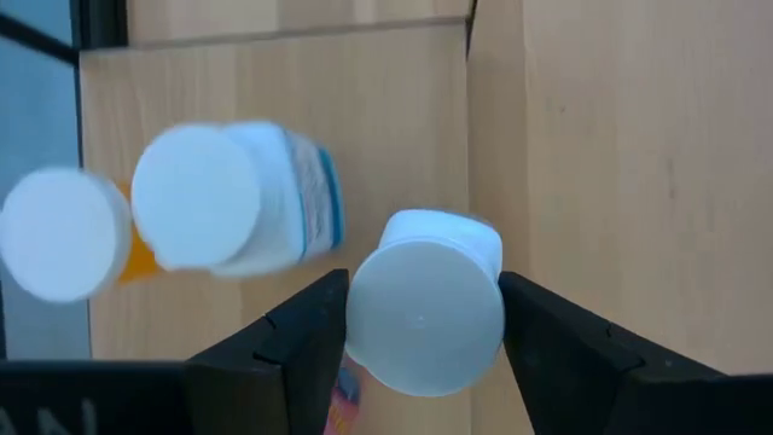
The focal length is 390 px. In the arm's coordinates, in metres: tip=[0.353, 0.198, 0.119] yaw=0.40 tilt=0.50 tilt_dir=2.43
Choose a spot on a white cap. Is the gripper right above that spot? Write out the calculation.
White cap: pixel (67, 236)
Going straight down, the gripper lands at: (425, 289)
Error right in the picture ≈ -0.121 m
Error up in the picture ≈ 0.016 m
Picture right, in the arm's axes = (cos(yaw), sin(yaw)) = (cos(0.40), sin(0.40)) = (0.921, 0.389)
Picture up, in the arm's axes = (-sin(yaw), cos(yaw)) = (-0.389, 0.921)
Move = error right × picture right + error up × picture up = -0.121 × (0.921, 0.389) + 0.016 × (-0.389, 0.921) = (-0.118, -0.032) m
Target = tip + move = (0.353, 0.198) + (-0.118, -0.032) = (0.235, 0.166) m
Distance to move = √((-0.118)² + (-0.032)²) = 0.122 m
Lined up (within 0.02 m)? 0.122 ≥ 0.02, so no
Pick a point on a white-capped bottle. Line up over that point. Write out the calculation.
White-capped bottle: pixel (425, 312)
Going straight down, the gripper lands at: (425, 289)
Error right in the picture ≈ 0.002 m
Error up in the picture ≈ -0.005 m
Picture right, in the arm's axes = (cos(yaw), sin(yaw)) = (cos(0.40), sin(0.40)) = (0.921, 0.389)
Picture up, in the arm's axes = (-sin(yaw), cos(yaw)) = (-0.389, 0.921)
Move = error right × picture right + error up × picture up = 0.002 × (0.921, 0.389) + (-0.005) × (-0.389, 0.921) = (0.004, -0.004) m
Target = tip + move = (0.353, 0.198) + (0.004, -0.004) = (0.357, 0.194) m
Distance to move = √(0.004² + (-0.004)²) = 0.006 m
Lined up before moving (within 0.02 m)? 0.006 < 0.02, so yes
